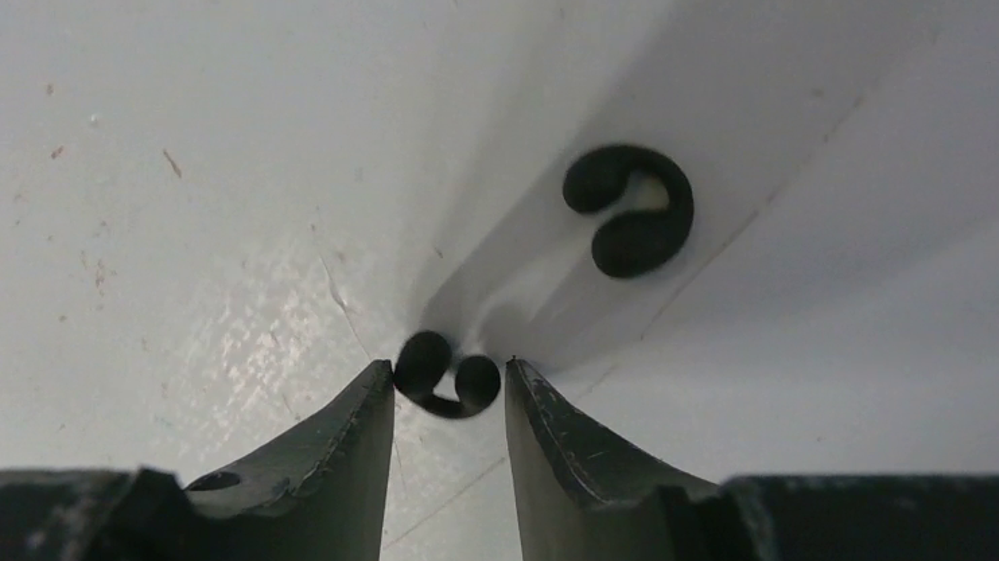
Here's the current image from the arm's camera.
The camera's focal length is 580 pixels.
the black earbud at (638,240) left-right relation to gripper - Right.
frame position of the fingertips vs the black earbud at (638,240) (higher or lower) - Lower.
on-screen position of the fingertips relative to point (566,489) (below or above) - Above.
